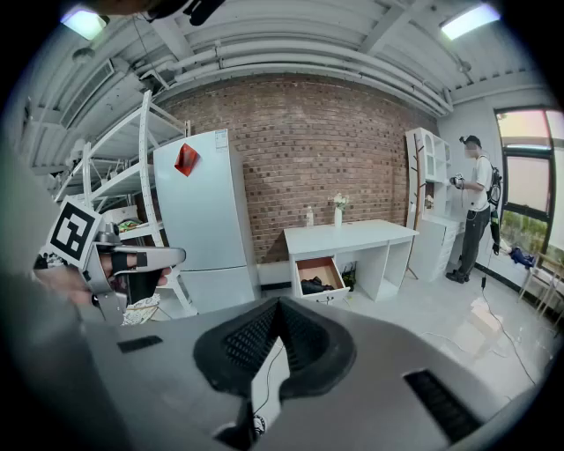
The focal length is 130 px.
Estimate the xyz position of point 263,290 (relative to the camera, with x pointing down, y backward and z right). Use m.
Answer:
(0.730, -1.512, -0.232)

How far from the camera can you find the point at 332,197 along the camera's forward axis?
1.363 metres

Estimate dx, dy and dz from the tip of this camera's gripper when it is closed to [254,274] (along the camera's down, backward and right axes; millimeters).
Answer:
(339, -1012, -239)

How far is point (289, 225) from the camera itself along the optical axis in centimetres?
139.8

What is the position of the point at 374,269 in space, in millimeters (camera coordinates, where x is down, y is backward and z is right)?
(390, -1135, 900)

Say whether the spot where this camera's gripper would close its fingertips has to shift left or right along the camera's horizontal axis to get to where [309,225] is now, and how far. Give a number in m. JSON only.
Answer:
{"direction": "right", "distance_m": 0.275}

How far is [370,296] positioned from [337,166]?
1441mm

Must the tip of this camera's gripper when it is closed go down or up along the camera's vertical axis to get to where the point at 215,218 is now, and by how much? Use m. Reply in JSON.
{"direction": "up", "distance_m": 0.114}

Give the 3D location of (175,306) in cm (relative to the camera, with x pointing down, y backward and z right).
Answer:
(62.5, -81.4, -85.8)

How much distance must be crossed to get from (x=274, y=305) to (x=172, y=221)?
2.947 feet

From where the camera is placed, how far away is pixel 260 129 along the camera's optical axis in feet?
3.653

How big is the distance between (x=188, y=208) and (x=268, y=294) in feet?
4.018

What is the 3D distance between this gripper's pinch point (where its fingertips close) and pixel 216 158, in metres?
0.773

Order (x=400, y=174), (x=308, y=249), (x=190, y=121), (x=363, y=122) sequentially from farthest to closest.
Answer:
(x=400, y=174), (x=363, y=122), (x=190, y=121), (x=308, y=249)

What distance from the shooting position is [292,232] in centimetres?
124.4

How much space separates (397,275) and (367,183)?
3.514 feet

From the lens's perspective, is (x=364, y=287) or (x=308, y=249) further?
(x=364, y=287)

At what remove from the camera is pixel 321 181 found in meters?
1.308

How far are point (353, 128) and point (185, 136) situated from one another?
1766 millimetres

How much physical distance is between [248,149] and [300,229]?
0.943m

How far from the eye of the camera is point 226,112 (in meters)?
1.024

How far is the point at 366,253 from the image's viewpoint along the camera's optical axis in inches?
49.71

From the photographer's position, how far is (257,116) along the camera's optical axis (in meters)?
1.073

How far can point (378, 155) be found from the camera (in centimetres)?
127.5

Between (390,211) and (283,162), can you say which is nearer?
(283,162)

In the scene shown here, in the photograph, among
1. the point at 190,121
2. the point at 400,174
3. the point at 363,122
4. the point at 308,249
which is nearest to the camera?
the point at 308,249

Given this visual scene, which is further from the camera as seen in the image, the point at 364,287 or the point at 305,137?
the point at 364,287
